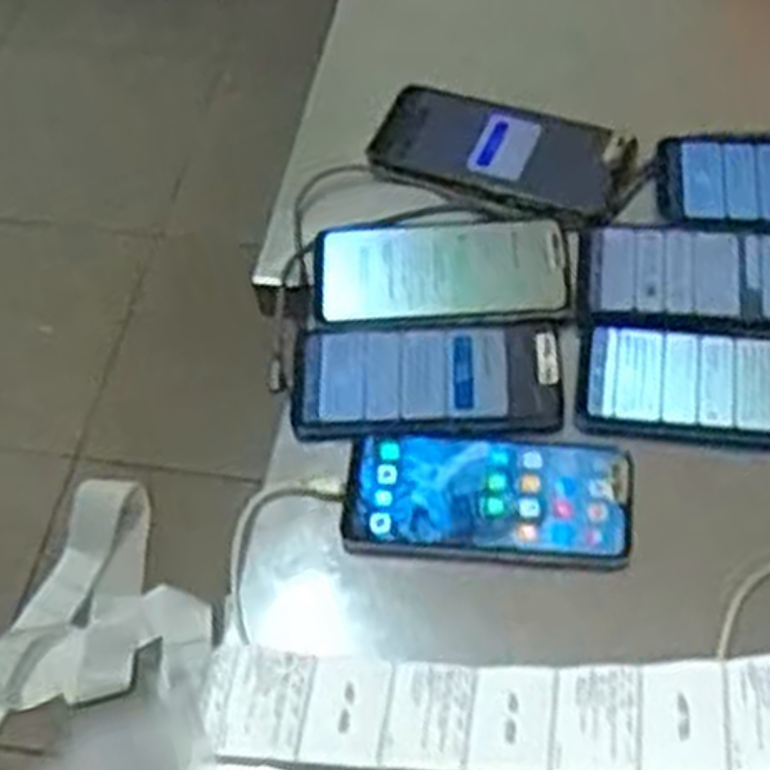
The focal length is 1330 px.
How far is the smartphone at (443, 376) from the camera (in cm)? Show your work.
Edge pixels: (290, 385), (562, 380)
Physical size across the line of sight ≈ 16.4 cm
Size in the image = √((562 − 290)² + (385 − 380)²) = 272 px
Distance = focal length × physical size ÷ size in the image = 1330 × 16.4 ÷ 272 = 80.2 cm
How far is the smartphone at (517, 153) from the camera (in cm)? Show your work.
Edge pixels: (378, 125), (626, 184)
Physical size across the line of sight ≈ 17.1 cm
Size in the image = √((626 − 378)² + (184 − 125)²) = 255 px
Distance = focal length × physical size ÷ size in the image = 1330 × 17.1 ÷ 255 = 89.2 cm
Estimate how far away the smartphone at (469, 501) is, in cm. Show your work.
Edge pixels: (344, 490), (632, 509)
Physical size across the line of sight ≈ 16.4 cm
Size in the image = √((632 − 344)² + (509 − 490)²) = 289 px
Distance = focal length × physical size ÷ size in the image = 1330 × 16.4 ÷ 289 = 75.5 cm
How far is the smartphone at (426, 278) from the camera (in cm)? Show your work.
Edge pixels: (311, 273), (574, 268)
Physical size across the line of sight ≈ 16.8 cm
Size in the image = √((574 − 311)² + (273 − 268)²) = 263 px
Distance = focal length × physical size ÷ size in the image = 1330 × 16.8 ÷ 263 = 85.0 cm
